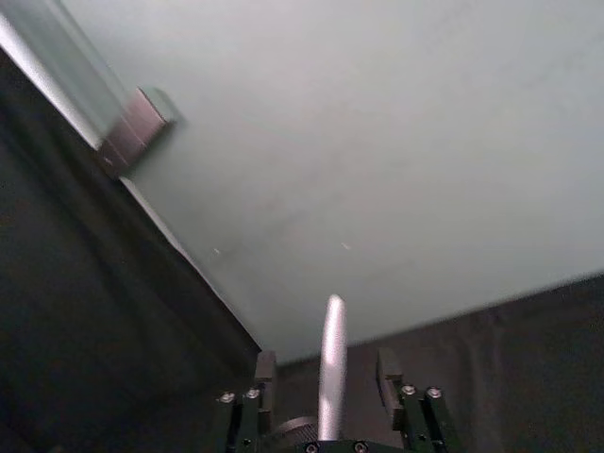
[INFO] measured depth of point <41, 336>: 82.4 cm
[INFO] measured depth of point <433, 377>: 35.7 cm
[INFO] measured depth of point <513, 382>: 29.7 cm
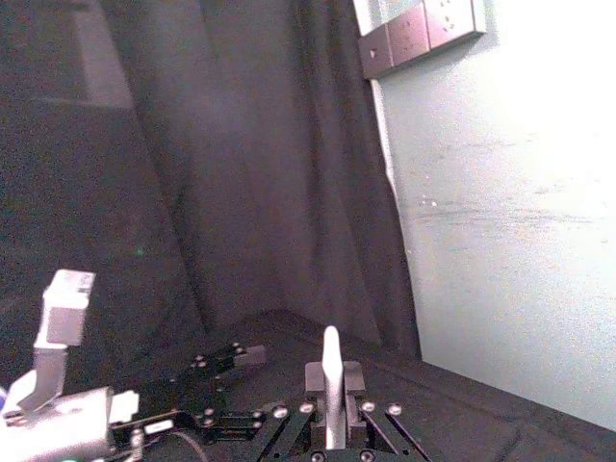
[INFO] measured depth of the handle seen at <331, 380>: 14.7 cm
[INFO] measured depth of point <306, 341>: 69.4 cm
[INFO] measured depth of point <542, 56>: 59.6 cm
